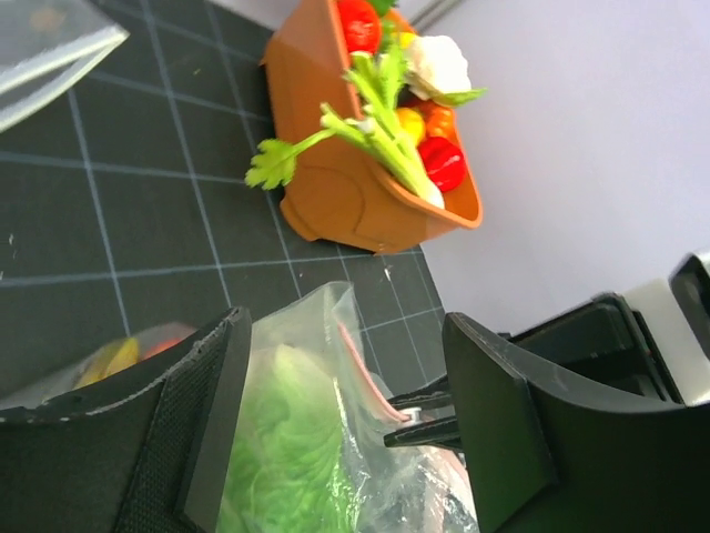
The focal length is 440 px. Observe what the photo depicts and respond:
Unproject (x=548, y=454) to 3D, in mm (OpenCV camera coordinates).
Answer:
(32, 31, 71)

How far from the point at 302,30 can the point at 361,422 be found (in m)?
0.526

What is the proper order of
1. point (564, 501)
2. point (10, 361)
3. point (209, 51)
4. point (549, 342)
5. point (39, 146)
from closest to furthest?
point (564, 501) < point (549, 342) < point (10, 361) < point (39, 146) < point (209, 51)

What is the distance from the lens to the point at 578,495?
66mm

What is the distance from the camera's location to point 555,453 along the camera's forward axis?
0.069 m

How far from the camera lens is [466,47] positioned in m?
0.782

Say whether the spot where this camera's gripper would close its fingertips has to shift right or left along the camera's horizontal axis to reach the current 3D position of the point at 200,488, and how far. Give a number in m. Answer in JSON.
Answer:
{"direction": "left", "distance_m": 0.032}

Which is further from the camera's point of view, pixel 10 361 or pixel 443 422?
pixel 10 361

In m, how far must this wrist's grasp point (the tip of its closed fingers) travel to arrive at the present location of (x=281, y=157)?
0.261

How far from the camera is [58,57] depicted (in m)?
0.344

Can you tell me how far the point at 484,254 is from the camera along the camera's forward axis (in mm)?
790

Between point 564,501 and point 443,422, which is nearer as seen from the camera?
point 564,501

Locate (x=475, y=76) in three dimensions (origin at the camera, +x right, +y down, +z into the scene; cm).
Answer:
(21.4, -34.5, 77.7)

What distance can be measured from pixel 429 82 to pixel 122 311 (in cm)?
49.0

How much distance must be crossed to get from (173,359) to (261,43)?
2.282 feet

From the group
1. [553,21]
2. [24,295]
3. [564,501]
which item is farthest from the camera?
[553,21]

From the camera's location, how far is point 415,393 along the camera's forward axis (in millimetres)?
222

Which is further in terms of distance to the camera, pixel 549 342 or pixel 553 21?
pixel 553 21

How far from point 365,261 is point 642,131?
45.3 cm

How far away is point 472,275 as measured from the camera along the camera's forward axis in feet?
2.644

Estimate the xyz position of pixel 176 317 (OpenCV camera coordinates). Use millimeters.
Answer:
(-169, 45, 408)

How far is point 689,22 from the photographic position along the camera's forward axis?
1.956 ft

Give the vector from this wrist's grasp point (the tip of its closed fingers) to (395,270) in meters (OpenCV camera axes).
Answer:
(0.069, -0.016, 0.579)

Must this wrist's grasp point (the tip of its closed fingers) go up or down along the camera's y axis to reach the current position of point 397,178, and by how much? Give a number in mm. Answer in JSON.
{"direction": "up", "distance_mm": 113}

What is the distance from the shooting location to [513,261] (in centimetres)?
76.0

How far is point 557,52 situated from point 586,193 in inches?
9.18

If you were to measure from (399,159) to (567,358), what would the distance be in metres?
0.268
